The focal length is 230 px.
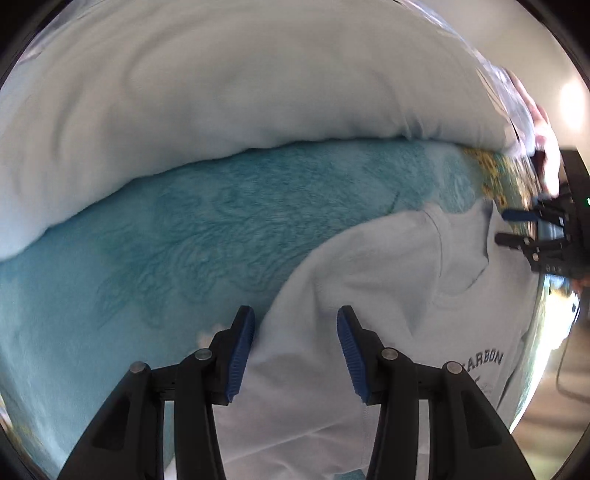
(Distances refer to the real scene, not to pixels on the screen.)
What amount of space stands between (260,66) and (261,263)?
4.43 inches

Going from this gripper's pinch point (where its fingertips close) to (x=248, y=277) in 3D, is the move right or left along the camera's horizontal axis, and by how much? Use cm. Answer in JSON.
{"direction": "left", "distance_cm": 2.6}

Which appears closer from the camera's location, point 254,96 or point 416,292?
point 254,96

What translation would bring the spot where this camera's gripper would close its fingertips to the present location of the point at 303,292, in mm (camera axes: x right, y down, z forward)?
(4, -16, -14)

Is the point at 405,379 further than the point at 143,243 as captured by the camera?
No

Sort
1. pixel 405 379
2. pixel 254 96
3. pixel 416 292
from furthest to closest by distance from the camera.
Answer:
1. pixel 416 292
2. pixel 254 96
3. pixel 405 379

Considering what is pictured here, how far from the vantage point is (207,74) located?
0.086m

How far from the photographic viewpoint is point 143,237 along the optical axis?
11.3cm

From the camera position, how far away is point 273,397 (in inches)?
4.24

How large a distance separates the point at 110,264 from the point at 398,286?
0.578ft

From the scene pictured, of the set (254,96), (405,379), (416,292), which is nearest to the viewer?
(405,379)

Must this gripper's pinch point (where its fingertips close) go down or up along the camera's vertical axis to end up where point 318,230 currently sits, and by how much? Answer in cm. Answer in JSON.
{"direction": "up", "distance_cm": 4.9}

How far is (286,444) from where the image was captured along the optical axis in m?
0.100

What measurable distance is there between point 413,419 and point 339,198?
12.6cm

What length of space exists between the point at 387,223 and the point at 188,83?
0.447 feet

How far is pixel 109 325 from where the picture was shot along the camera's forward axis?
9.9 cm

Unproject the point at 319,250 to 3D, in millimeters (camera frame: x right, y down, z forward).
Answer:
(12, -3, 120)

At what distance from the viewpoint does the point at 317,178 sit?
14.1cm

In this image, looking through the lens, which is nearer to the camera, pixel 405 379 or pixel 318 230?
pixel 405 379

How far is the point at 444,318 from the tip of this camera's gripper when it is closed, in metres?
0.110

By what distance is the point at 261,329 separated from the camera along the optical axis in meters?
0.110

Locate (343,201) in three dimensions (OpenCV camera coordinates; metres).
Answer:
(0.030, -0.034, 0.141)

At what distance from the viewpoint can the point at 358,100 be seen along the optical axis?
11.5cm

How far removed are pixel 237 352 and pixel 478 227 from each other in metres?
0.205

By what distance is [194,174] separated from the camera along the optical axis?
0.126 m

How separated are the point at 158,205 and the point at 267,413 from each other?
0.450ft

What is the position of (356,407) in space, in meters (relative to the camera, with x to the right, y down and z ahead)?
(0.036, 0.091, 0.111)
